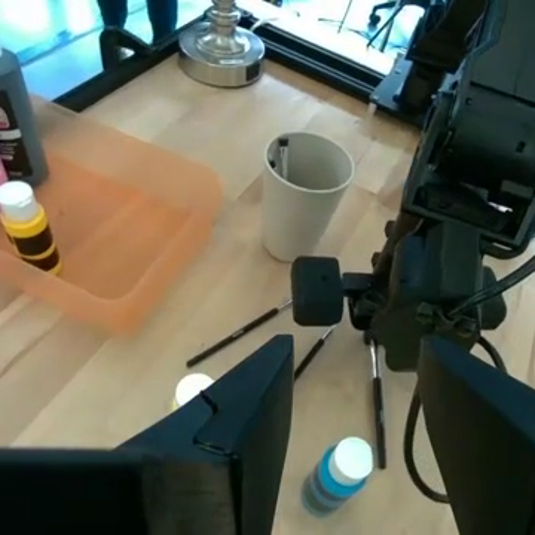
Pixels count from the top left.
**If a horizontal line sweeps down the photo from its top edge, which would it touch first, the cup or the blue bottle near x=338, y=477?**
the cup

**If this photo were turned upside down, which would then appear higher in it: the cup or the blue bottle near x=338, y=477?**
the blue bottle

